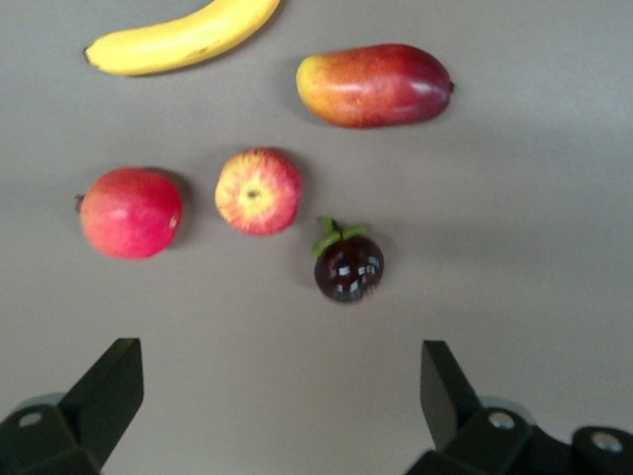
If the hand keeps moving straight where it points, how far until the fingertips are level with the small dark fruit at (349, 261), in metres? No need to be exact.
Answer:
~0.22 metres
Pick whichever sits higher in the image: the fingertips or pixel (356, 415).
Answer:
the fingertips
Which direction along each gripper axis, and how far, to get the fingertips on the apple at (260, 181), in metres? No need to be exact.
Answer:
left 0.03 metres, up 0.05 metres, forward 0.20 metres
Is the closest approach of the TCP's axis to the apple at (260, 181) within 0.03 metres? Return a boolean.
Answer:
false
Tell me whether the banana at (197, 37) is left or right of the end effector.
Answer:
left
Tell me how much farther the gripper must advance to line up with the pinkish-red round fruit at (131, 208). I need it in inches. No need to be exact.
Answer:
~8 inches
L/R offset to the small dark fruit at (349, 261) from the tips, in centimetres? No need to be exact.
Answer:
right 4 centimetres
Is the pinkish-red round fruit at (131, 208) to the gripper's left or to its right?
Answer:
left
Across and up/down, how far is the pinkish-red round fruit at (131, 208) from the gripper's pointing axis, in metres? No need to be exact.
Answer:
left 0.13 metres, up 0.03 metres
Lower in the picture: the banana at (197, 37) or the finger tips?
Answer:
the finger tips
